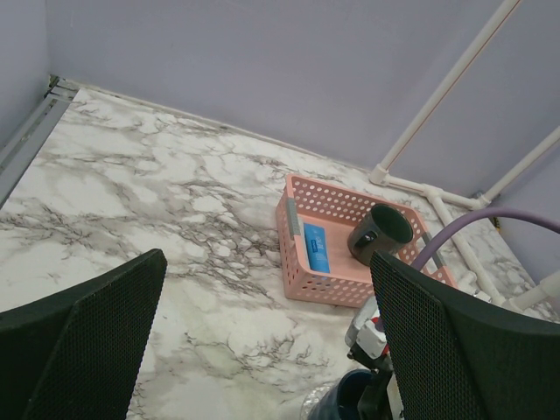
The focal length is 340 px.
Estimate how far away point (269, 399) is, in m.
0.41
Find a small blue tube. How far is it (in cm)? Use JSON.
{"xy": [316, 241], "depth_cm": 59.9}
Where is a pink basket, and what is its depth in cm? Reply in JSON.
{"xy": [333, 207], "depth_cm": 66.4}
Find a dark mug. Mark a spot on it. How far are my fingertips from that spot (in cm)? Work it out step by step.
Where the fingertips would meet: pixel (267, 257), depth ~ 14.9 cm
Dark mug: pixel (391, 225), depth ~ 65.2 cm
Forward = object depth - fingertip depth = 65.2 - 14.9 = 50.3 cm
Right of the fingertips ~ 21.3 cm
Down from the fingertips ~ 0.2 cm
Total distance = sqrt(forward**2 + right**2 + down**2) = sqrt(50.3**2 + 21.3**2 + 0.2**2) = 54.6 cm
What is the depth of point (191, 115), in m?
0.76
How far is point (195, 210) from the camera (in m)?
0.57
